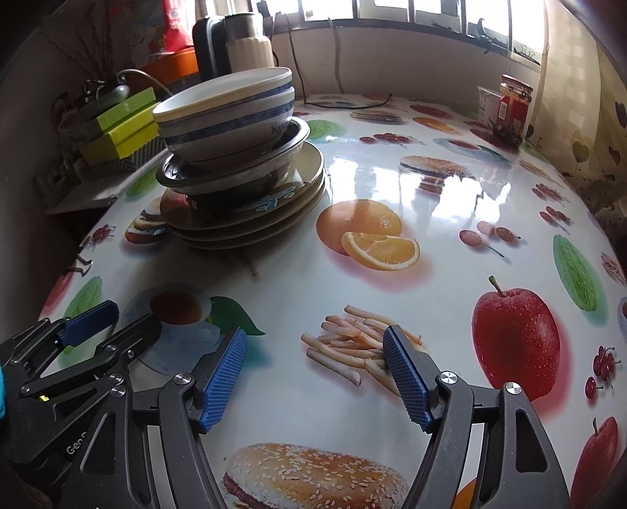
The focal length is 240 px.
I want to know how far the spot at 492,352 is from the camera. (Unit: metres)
roughly 0.11 metres
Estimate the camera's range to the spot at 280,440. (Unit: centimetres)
roughly 9 centimetres
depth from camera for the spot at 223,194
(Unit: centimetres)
roughly 15 centimetres
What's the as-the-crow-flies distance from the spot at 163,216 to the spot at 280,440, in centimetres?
roughly 17 centimetres
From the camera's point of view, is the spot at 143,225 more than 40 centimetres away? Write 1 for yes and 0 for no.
0
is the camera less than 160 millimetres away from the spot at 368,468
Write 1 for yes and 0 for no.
1
